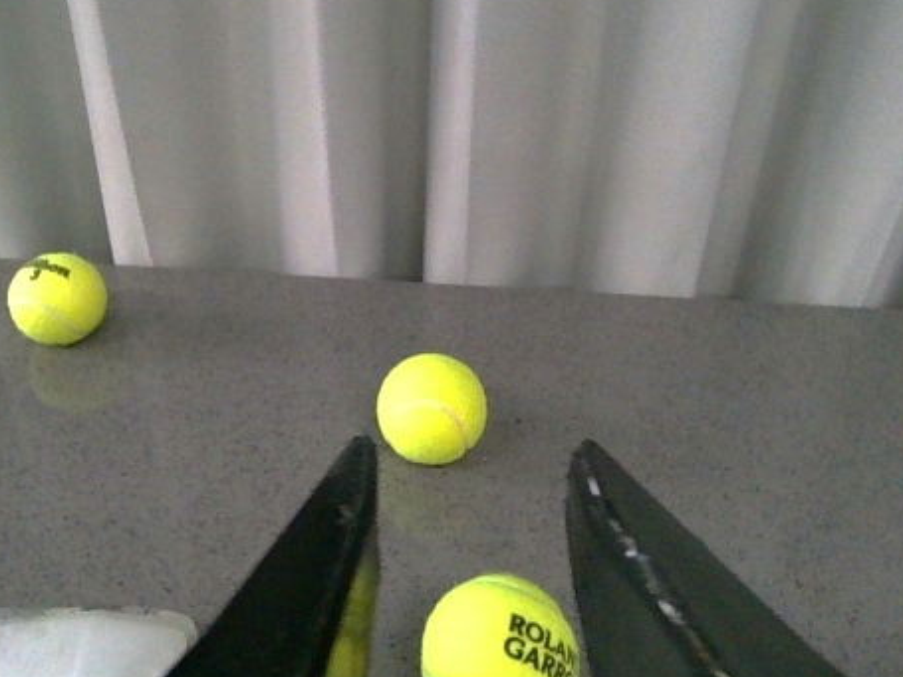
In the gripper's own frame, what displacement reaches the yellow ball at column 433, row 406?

Right 0.015 meters / down 0.228 meters / forward 0.292 meters

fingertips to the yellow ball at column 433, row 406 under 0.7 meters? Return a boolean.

True

